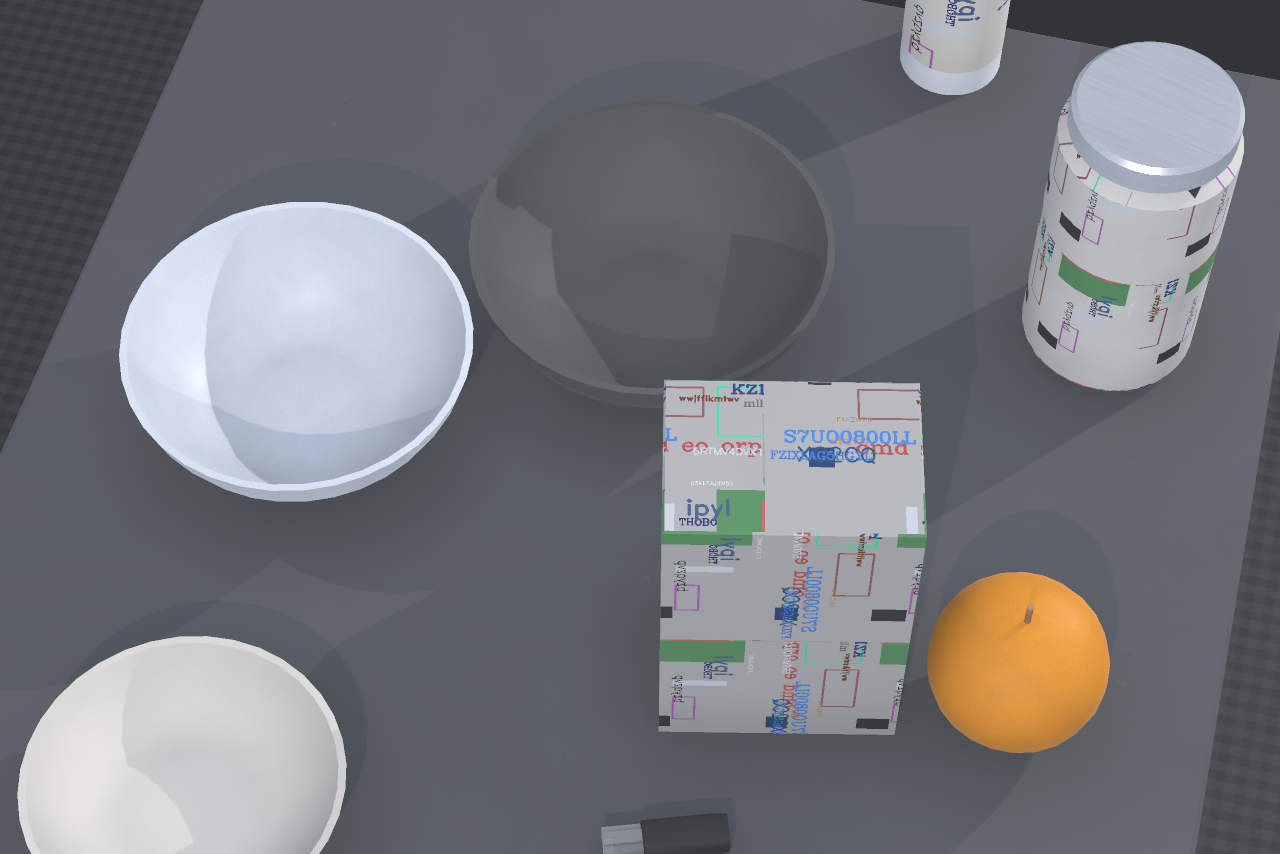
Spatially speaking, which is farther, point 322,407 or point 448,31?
point 448,31

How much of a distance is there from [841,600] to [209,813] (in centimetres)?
25.8

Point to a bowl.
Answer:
(297, 350)

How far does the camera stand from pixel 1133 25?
1675 mm

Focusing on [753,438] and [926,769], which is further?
[926,769]

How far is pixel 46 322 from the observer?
219.9 centimetres

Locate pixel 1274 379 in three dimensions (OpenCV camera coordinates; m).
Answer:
(0.479, -0.036, 2.173)

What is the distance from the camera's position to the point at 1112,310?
1151mm

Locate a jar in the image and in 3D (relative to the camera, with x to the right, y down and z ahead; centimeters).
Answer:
(1132, 214), at (18.8, -8.1, 109.9)

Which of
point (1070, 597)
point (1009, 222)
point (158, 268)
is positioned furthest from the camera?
point (1009, 222)

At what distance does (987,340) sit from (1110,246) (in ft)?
0.364

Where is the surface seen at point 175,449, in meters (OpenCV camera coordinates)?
(-0.182, 0.009, 1.128)

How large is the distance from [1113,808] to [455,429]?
0.310 meters

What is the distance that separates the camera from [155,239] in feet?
4.090

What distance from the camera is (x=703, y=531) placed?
0.991 metres

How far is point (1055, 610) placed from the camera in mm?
1074

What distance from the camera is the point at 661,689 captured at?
1.086 meters

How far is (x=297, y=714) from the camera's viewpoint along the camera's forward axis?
109.9cm

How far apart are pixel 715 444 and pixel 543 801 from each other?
0.175 m
